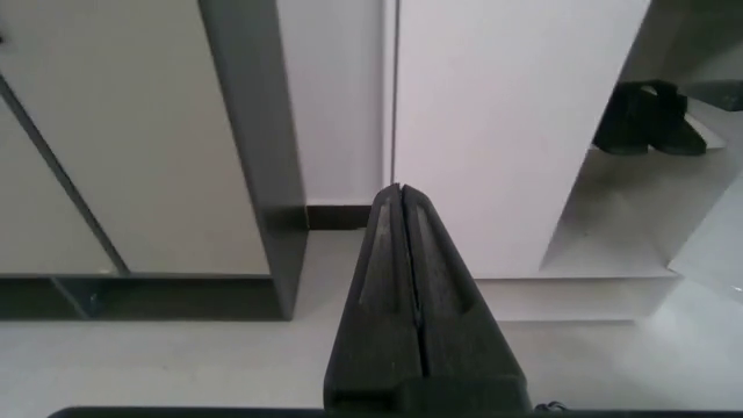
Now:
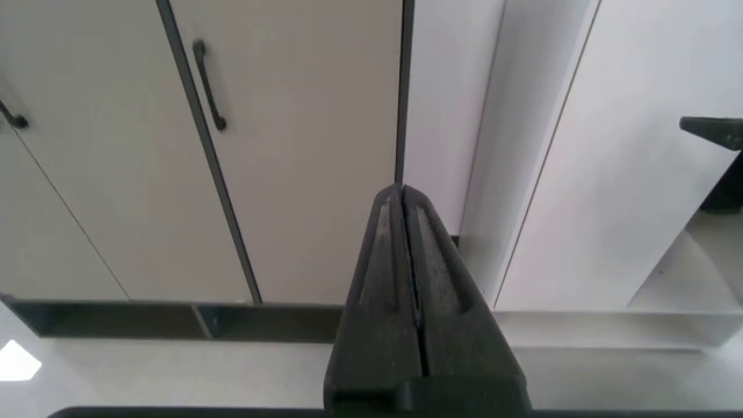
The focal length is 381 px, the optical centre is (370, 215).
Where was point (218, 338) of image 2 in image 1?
[96, 318]
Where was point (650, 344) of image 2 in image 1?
[575, 315]
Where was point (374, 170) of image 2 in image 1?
[199, 101]
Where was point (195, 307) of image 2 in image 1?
[55, 280]
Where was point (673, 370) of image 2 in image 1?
[601, 343]
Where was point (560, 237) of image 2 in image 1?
[440, 184]
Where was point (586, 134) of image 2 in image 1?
[436, 46]
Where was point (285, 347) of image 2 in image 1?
[171, 327]
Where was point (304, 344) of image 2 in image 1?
[194, 323]
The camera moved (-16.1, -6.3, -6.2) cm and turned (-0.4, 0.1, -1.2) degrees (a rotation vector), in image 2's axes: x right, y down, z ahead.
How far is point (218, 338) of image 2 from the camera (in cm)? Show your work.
Same point in image 1: (96, 318)
Lens distortion: small
Without the rotation = (96, 318) rotated by (0.4, -0.1, 1.2) degrees = (93, 310)
Disparity in x = 93 − 218 = -125 px
Pixels from centre = 93 − 370 = -277 px
Depth = (focal length × move right − pixels from centre × move ahead) ÷ disparity = (381 × (-16.1) − (-277) × (-6.2)) ÷ (-125) = (-6134.1 − 1717.4) ÷ (-125) = -7851.5 ÷ (-125) = 62.8 cm
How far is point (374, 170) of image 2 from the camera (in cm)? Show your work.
Same point in image 1: (199, 101)
Lens distortion: small
Without the rotation = (199, 101) rotated by (0.4, -0.1, 1.2) degrees = (200, 94)
Disparity in x = 200 − 374 = -174 px
Pixels from centre = 200 − 370 = -170 px
Depth = (focal length × move right − pixels from centre × move ahead) ÷ disparity = (381 × (-16.1) − (-170) × (-6.2)) ÷ (-174) = (-6134.1 − 1054) ÷ (-174) = -7188.1 ÷ (-174) = 41.3 cm
